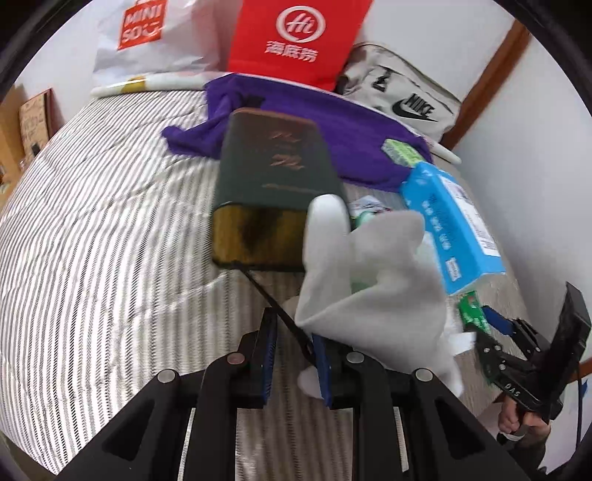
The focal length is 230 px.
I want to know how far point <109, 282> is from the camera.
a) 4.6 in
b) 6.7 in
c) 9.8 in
a)
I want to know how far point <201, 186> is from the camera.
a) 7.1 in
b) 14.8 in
a)
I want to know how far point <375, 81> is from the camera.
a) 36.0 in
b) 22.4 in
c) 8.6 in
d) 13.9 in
d)
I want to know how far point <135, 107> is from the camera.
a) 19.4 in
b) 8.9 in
b)
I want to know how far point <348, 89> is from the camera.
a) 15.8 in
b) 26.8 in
a)
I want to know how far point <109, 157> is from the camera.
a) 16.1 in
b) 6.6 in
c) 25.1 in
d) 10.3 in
b)
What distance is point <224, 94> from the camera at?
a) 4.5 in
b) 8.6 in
b)
